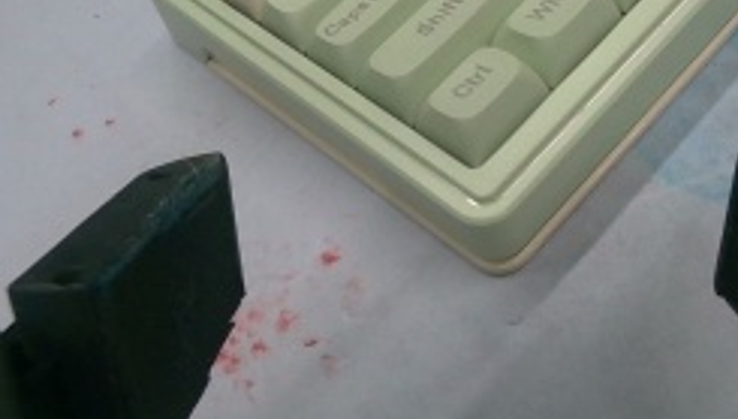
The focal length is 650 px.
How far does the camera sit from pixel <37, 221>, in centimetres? about 20.4 centimetres
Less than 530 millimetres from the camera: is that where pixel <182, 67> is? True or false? true
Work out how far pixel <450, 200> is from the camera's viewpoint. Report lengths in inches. about 5.0 inches
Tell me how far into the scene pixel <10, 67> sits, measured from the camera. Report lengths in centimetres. about 25.6 centimetres
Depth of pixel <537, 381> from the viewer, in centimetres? about 12.2 centimetres
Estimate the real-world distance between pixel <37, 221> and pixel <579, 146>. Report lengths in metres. about 0.160 metres
